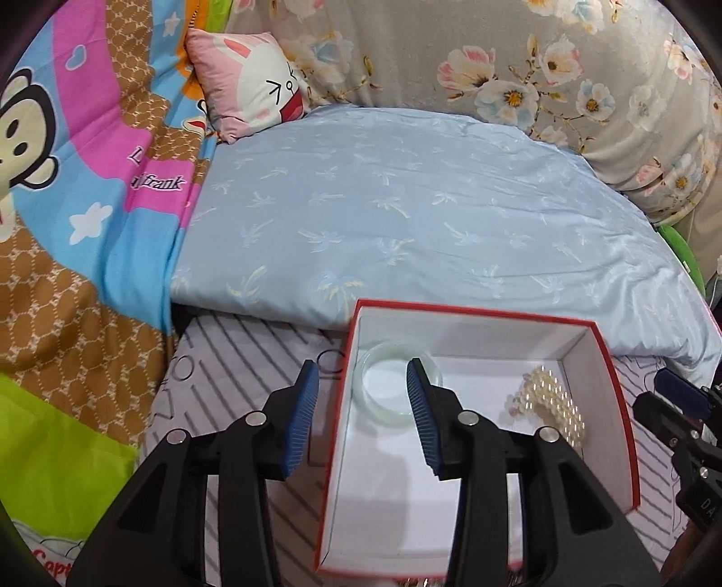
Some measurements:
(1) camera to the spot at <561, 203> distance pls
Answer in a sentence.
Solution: It's roughly 0.441 metres from the lens.
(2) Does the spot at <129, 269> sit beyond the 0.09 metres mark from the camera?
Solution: Yes
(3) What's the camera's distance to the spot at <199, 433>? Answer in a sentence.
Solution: Its depth is about 0.176 metres.
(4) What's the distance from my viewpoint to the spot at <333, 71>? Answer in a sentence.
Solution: I'd estimate 0.670 metres.
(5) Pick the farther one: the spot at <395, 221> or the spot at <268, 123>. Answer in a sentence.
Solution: The more distant is the spot at <268, 123>.
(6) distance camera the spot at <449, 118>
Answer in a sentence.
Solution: The camera is 0.715 metres from the spot at <449, 118>.
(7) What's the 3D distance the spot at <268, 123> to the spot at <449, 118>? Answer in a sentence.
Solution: That's roughly 0.543 metres.
